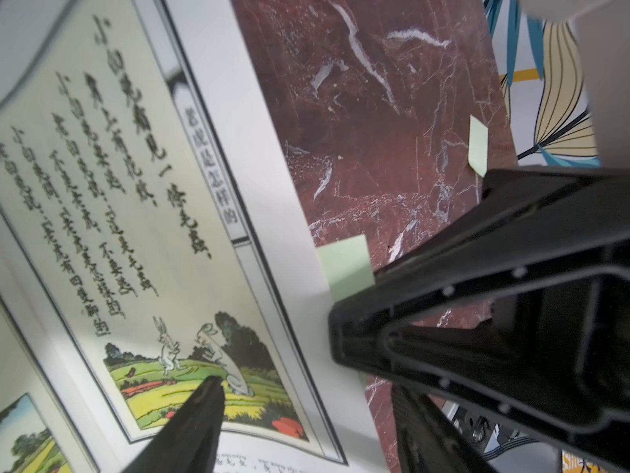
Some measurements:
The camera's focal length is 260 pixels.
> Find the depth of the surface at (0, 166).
I'd estimate 86 millimeters.
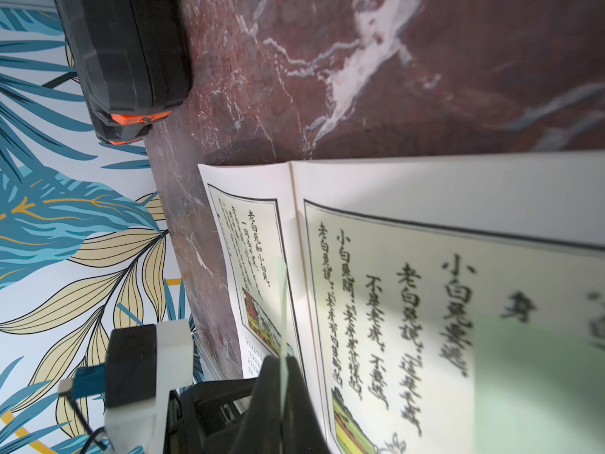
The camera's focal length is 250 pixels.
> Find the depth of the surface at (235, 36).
I'd estimate 152 millimeters.
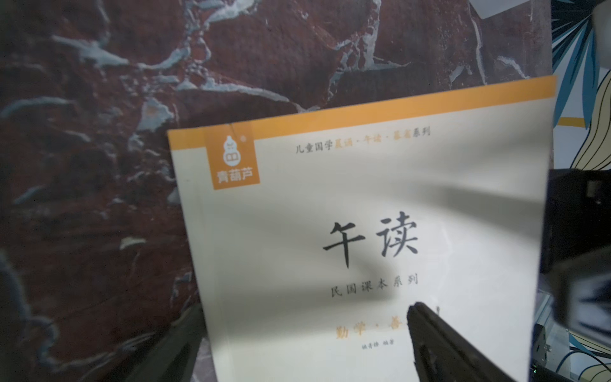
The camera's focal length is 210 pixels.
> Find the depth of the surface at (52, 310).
I'd estimate 75 millimeters.
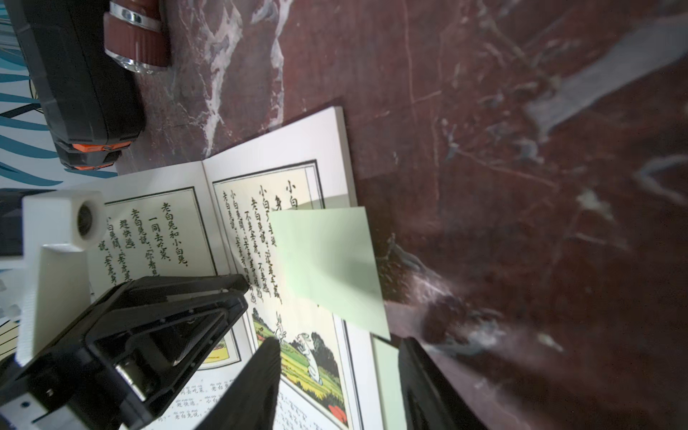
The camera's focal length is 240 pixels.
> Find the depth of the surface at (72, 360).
I'd estimate 128 millimeters.
